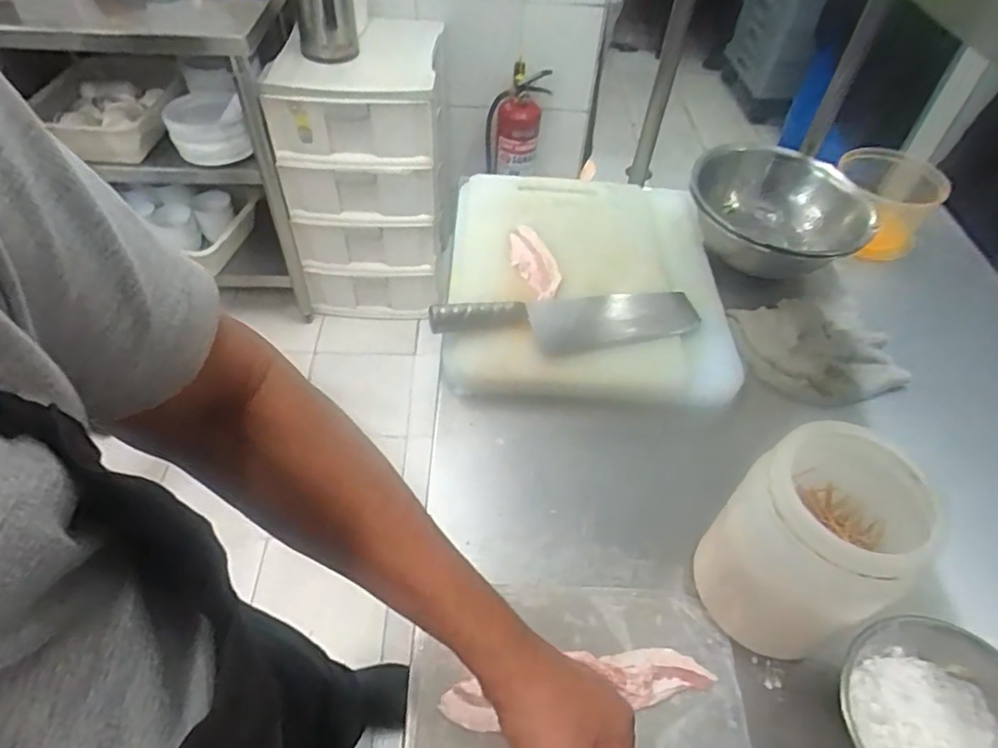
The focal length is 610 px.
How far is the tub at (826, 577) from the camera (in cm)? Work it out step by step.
Opposite edges: (902, 453), (724, 632)
Real size ≈ 20.0 cm
Apparent size = √((902 − 724)² + (632 − 453)²) = 252 px
Distance = focal length × real size / apparent size = 610 × 20.0 / 252 = 48.4 cm
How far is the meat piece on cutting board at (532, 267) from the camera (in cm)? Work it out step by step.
Opposite edges: (510, 231), (556, 292)
Real size ≈ 9.7 cm
Apparent size = √((556 − 510)² + (292 − 231)²) = 76 px
Distance = focal length × real size / apparent size = 610 × 9.7 / 76 = 77.9 cm
